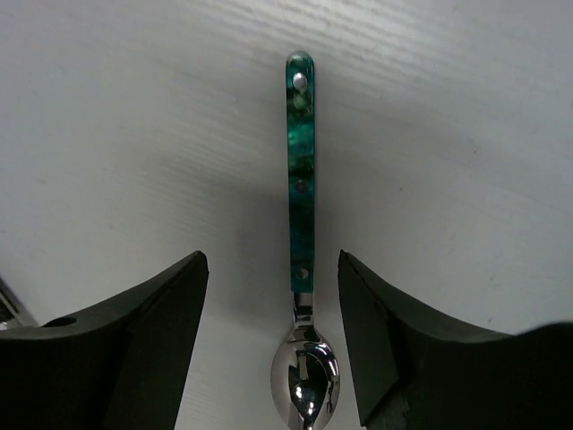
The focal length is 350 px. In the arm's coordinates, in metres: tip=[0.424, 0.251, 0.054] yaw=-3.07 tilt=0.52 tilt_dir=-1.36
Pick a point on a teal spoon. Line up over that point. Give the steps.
Teal spoon: pixel (301, 179)
Spot straight below the gripper: (280, 226)
Error right in the picture ≈ 0.010 m
Error up in the picture ≈ 0.027 m
Picture right, in the arm's axes = (cos(yaw), sin(yaw)) = (cos(-3.07), sin(-3.07)) = (-0.997, -0.072)
Picture up, in the arm's axes = (-sin(yaw), cos(yaw)) = (0.072, -0.997)
Move = error right × picture right + error up × picture up = 0.010 × (-0.997, -0.072) + 0.027 × (0.072, -0.997) = (-0.008, -0.028) m
New position = tip + move = (0.424, 0.251) + (-0.008, -0.028) = (0.416, 0.223) m
Distance to move = √((-0.008)² + (-0.028)²) = 0.029 m
Lined up before moving (within 0.02 m)? 0.029 ≥ 0.02, so no
